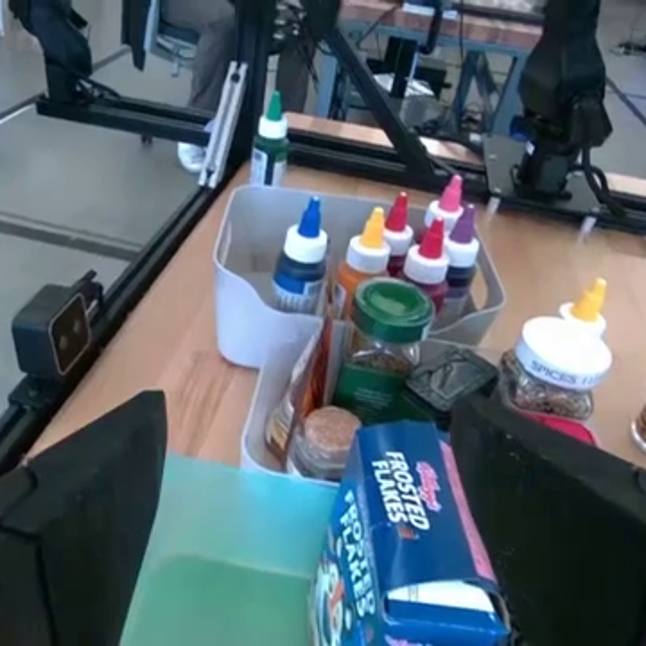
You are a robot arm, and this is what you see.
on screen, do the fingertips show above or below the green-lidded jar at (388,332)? The fingertips appear below the green-lidded jar at (388,332) in the image.
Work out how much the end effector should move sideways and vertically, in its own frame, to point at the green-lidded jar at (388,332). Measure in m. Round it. The sideways and vertical offset from the gripper's axis to the green-lidded jar at (388,332) is 0.06 m to the right and 0.06 m down.
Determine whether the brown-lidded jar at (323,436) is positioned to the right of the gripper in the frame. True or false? true
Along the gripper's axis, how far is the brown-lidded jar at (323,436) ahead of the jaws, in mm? It's 162 mm.
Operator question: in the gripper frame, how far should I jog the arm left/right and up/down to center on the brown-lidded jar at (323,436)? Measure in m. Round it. You'd move 0.02 m to the right and 0.11 m down.
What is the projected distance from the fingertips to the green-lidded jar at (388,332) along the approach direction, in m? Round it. The green-lidded jar at (388,332) is 0.19 m ahead.
